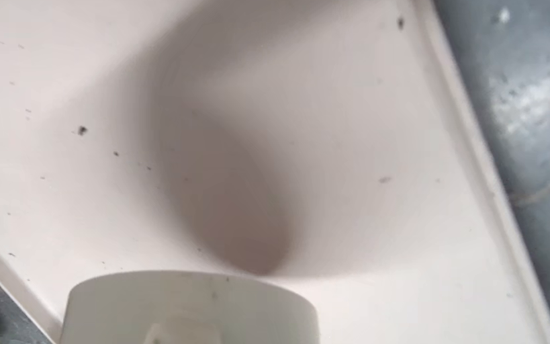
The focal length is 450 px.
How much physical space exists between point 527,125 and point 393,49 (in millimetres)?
39

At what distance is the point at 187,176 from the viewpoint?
0.575 feet

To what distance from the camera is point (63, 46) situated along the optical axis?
0.519ft

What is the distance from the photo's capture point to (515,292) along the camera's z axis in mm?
160

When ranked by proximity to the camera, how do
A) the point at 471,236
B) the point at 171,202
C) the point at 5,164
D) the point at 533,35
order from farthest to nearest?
the point at 5,164, the point at 171,202, the point at 471,236, the point at 533,35

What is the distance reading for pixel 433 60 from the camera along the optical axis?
0.424 feet

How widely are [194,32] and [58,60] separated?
60 millimetres

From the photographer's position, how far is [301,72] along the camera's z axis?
140mm

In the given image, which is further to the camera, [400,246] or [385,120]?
[400,246]

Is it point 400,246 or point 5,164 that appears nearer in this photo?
point 400,246

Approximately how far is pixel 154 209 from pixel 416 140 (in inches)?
4.20

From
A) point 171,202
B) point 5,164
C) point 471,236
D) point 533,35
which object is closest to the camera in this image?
point 533,35

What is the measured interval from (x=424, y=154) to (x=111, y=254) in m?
0.153

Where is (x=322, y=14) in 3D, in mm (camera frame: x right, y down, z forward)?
(11, -39, 130)

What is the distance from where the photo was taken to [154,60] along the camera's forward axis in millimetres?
151

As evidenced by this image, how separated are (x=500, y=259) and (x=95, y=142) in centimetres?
14.9

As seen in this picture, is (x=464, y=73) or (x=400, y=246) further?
(x=400, y=246)

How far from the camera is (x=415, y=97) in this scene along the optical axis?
0.445 feet

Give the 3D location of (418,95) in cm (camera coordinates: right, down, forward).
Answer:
(3.6, -1.9, 13.5)

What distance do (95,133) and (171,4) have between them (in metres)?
0.065

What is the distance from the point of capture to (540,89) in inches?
5.11

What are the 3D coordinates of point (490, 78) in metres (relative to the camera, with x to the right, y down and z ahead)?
(0.052, -0.021, 0.131)

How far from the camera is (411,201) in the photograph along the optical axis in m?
0.153
